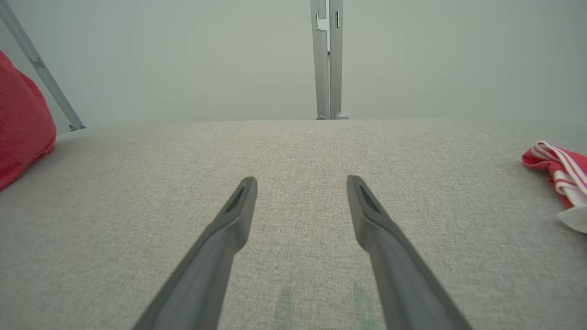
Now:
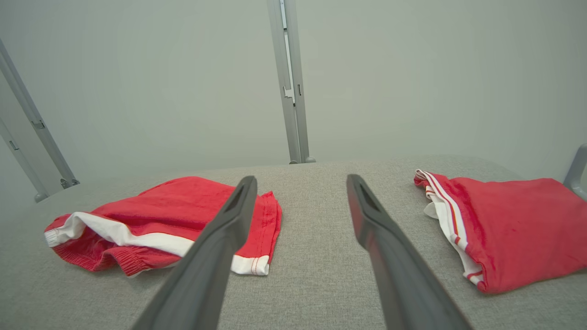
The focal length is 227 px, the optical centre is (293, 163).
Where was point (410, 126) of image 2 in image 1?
[481, 79]
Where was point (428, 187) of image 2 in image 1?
[561, 173]
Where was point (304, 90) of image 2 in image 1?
[343, 21]
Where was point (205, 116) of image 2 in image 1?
[216, 54]
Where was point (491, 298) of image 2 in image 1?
out of view
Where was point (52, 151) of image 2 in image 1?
[55, 94]
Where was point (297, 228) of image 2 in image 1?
[337, 225]
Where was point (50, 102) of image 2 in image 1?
[45, 36]
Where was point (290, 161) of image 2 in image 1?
[317, 117]
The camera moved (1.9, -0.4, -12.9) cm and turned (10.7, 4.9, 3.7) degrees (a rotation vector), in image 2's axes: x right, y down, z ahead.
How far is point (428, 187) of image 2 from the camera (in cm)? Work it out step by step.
In image 1: (561, 173)
Lens distortion: too large to triangulate
Depth: about 33.0 cm
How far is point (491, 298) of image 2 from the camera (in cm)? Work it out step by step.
In image 1: out of view, so can't triangulate
Depth: about 20.1 cm
